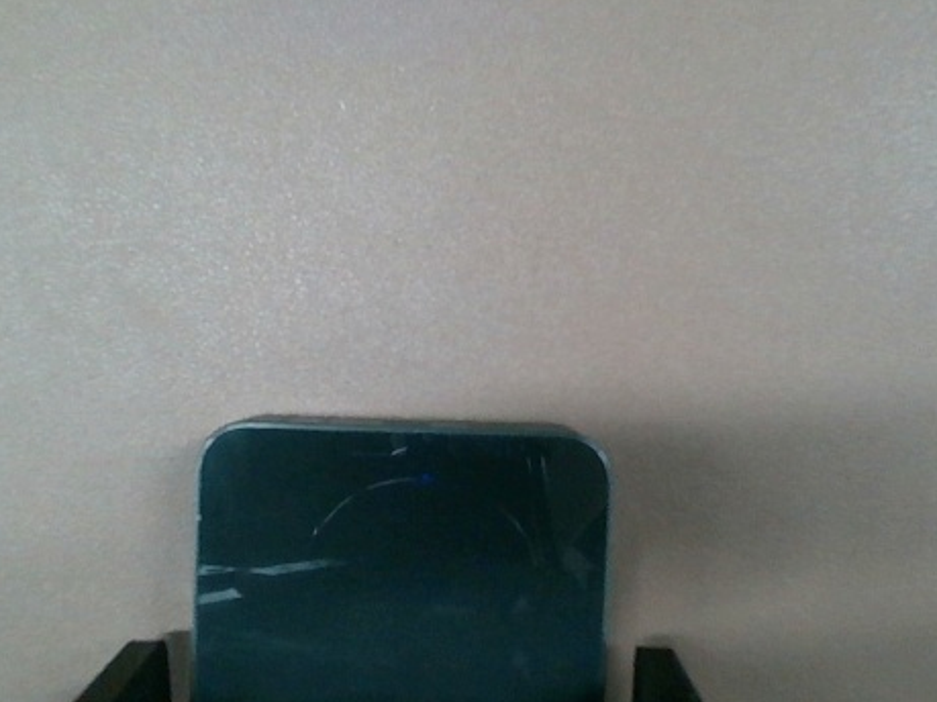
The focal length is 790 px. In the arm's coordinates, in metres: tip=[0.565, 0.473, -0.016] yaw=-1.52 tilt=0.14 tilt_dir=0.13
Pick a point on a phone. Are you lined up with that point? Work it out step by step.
Phone: at (399, 631)
Spot straight below the gripper: (408, 666)
Gap right in the image ≈ 0.001 m
Gap up in the image ≈ 0.014 m
Image right, in the arm's axes = (cos(yaw), sin(yaw)) = (cos(-1.52), sin(-1.52)) = (0.051, -0.999)
Image up, in the arm's axes = (-sin(yaw), cos(yaw)) = (0.999, 0.051)
Move = gap right × image right + gap up × image up = 0.001 × (0.051, -0.999) + 0.014 × (0.999, 0.051) = (0.014, 0.000) m
New position = tip + move = (0.565, 0.473) + (0.014, 0.000) = (0.579, 0.473) m
Distance to move = √(0.014² + 0.000²) = 0.014 m
Lined up (within 0.02 m)? 0.014 < 0.02, so yes
